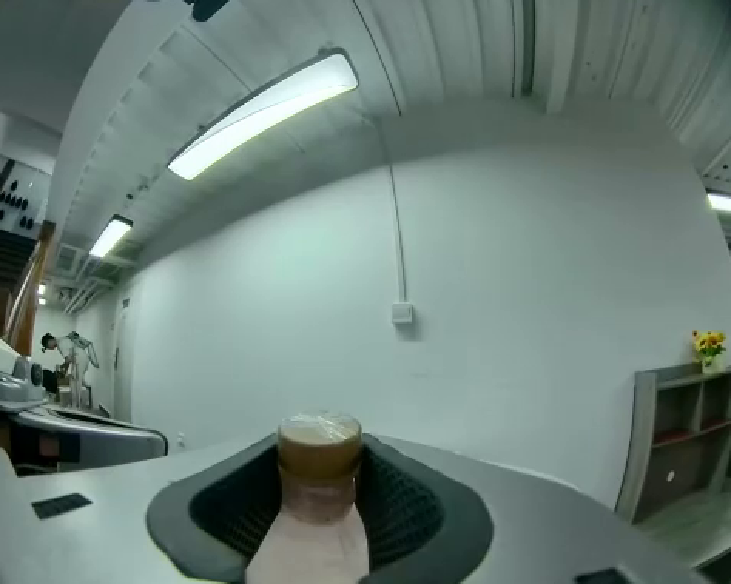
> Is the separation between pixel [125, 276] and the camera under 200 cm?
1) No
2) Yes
1
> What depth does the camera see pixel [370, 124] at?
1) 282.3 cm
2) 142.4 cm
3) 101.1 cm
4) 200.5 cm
2
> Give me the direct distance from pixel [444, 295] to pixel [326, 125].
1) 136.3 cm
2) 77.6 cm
1
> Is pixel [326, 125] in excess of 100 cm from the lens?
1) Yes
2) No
1
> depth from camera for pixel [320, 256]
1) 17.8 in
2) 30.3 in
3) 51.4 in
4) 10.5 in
3
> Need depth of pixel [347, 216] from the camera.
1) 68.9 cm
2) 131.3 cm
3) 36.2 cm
2
